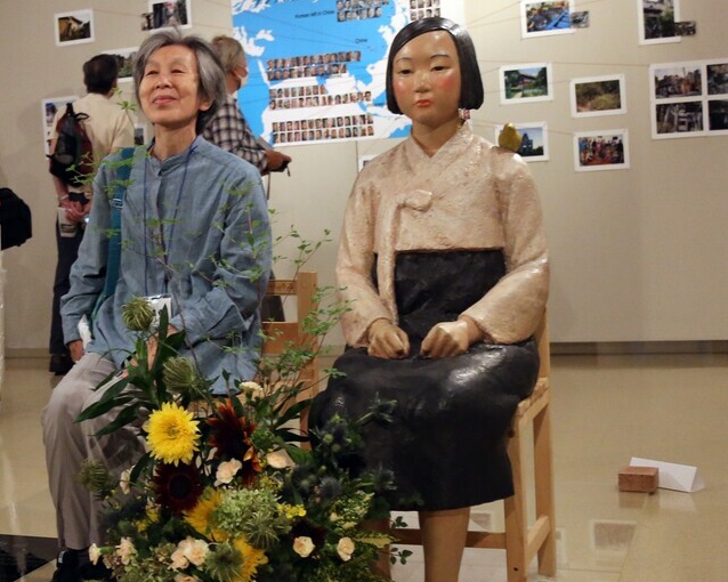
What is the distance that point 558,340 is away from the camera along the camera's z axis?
5.94 metres

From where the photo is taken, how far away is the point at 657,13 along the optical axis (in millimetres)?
5598

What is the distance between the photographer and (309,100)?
6199 millimetres

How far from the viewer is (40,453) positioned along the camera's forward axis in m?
4.58

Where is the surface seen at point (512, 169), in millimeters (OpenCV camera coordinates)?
(361, -295, 2656)

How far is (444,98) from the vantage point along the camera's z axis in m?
2.68

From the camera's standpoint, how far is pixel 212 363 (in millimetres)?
2879

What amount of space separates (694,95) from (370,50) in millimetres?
1740

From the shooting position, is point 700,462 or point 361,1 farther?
point 361,1

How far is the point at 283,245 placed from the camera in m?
6.32

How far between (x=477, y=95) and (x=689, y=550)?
4.50 feet

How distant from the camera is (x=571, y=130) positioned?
579 cm

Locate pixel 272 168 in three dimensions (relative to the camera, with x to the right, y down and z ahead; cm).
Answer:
(-42, -56, 499)

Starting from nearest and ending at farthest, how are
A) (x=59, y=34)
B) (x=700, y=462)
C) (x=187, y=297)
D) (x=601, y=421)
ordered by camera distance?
(x=187, y=297) → (x=700, y=462) → (x=601, y=421) → (x=59, y=34)

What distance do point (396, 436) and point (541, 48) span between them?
3876 millimetres

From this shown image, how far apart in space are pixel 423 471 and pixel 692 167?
379 centimetres

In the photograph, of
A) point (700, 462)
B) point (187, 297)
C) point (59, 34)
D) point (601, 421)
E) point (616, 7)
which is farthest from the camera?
point (59, 34)

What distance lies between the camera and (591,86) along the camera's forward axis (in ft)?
18.8

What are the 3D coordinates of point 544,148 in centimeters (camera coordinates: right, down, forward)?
(97, -76, 585)

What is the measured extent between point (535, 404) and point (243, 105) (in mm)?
3987

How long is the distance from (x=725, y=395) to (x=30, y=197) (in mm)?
4463

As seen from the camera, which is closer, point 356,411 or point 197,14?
point 356,411

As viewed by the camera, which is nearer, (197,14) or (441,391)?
(441,391)
